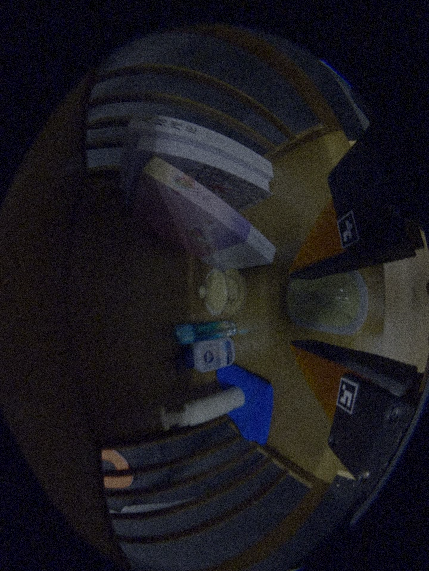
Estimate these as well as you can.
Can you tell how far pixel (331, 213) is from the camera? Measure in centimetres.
Somewhere near 8.0 cm.
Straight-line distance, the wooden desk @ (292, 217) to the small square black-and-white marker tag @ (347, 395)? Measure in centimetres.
~24.8 cm
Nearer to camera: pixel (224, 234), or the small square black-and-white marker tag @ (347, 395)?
The small square black-and-white marker tag @ (347, 395) is closer.
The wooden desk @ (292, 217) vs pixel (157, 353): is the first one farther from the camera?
no
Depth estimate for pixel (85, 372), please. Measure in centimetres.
Maybe 23.3 cm.
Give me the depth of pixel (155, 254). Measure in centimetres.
Roughly 32.5 cm.
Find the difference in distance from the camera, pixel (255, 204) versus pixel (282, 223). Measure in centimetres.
The gap is 5.2 cm.
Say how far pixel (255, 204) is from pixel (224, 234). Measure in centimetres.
Close to 11.8 cm.
